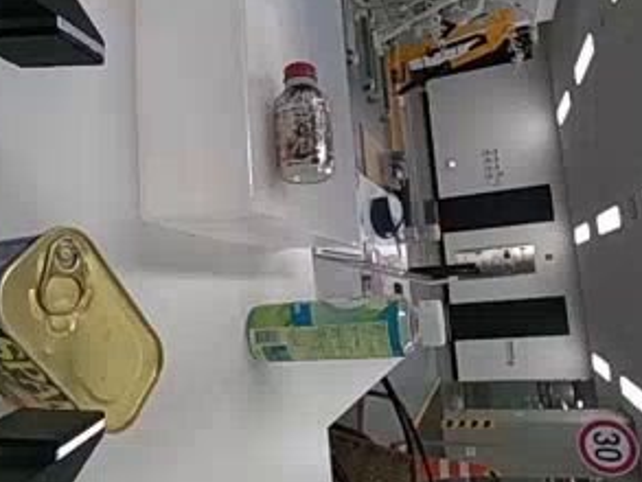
Horizontally in the image, is the bin at (x=191, y=106) on the left or the right of the red-capped bottle?
left
if the fingers only open to 9cm, is the red-capped bottle too wide for them? Reply YES or NO.
NO
depth check: moving the red-capped bottle to the bin at (x=191, y=106), does it go closer to the camera or farther from it?
closer
